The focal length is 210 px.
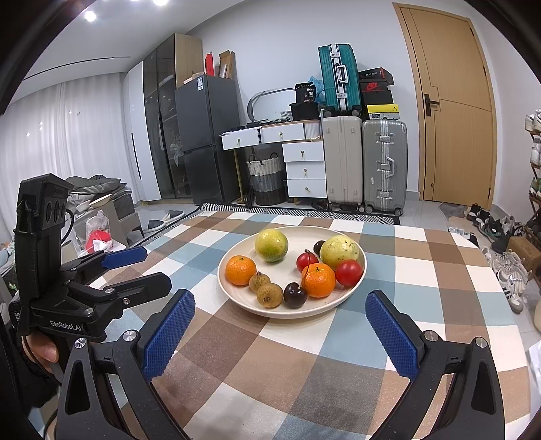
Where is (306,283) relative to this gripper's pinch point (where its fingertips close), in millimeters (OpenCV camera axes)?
(27, 17, 93)

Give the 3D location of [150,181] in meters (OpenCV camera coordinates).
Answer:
(-2.004, -0.816, 2.666)

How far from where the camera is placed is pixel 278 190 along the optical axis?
6.203 feet

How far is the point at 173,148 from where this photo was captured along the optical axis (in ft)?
7.201

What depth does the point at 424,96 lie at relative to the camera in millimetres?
1232

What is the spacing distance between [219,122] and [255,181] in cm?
75.1

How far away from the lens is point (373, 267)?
0.899 feet

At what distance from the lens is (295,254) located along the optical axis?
0.322 meters

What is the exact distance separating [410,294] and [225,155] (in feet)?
6.757

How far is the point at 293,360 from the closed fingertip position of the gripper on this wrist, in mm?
87

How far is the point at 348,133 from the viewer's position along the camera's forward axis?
4.397ft

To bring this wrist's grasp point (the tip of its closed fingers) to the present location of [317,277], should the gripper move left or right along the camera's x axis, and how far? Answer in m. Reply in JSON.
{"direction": "right", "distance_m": 0.039}

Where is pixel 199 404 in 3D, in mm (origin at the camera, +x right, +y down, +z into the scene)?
(-70, 146, 124)

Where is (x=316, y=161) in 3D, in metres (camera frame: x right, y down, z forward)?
(0.285, -0.577, 1.558)

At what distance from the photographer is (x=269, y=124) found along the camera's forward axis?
162.9cm

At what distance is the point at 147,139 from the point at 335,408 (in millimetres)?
3272

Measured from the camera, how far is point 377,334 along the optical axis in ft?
0.291

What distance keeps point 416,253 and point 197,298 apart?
338 mm

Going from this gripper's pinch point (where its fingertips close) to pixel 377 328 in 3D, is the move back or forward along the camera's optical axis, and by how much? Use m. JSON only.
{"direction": "back", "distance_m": 0.039}

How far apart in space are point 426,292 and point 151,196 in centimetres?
351.8

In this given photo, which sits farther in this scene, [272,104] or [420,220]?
[272,104]

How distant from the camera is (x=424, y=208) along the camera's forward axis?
150.7 centimetres

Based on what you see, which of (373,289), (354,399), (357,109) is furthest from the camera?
(357,109)

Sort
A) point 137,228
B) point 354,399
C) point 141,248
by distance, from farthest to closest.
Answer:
point 137,228 → point 141,248 → point 354,399

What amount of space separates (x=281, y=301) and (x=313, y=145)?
151.6 centimetres

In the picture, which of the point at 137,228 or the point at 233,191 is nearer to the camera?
the point at 137,228
